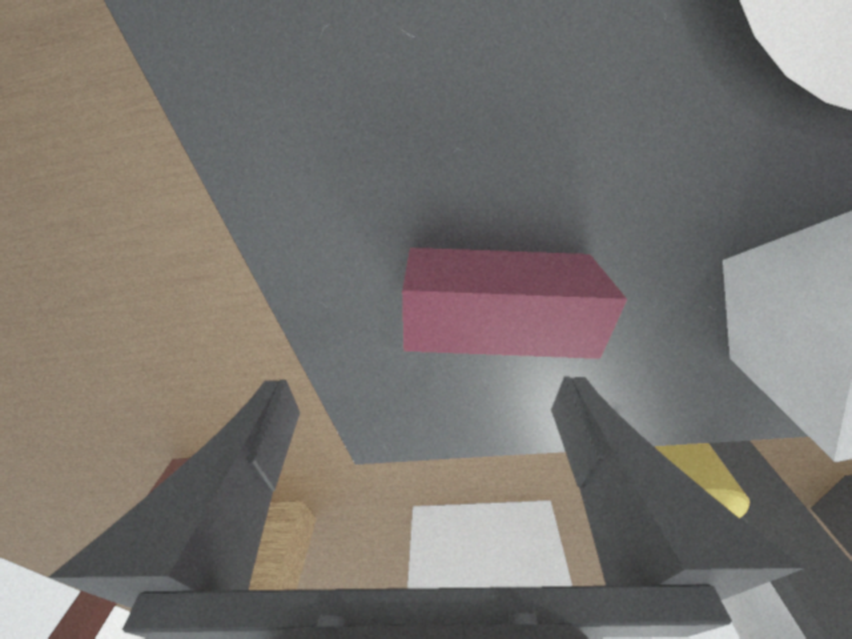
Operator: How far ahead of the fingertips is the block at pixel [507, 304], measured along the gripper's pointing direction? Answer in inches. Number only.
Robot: 2.4
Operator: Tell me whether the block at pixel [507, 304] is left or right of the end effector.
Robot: right
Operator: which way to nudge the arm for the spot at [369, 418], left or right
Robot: left
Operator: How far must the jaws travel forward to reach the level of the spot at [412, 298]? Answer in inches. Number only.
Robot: 2.5
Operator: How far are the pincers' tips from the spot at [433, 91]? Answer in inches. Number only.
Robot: 5.4
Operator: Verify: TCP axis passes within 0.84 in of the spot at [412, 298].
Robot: Yes.
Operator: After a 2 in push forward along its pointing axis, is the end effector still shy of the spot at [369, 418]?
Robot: Yes.
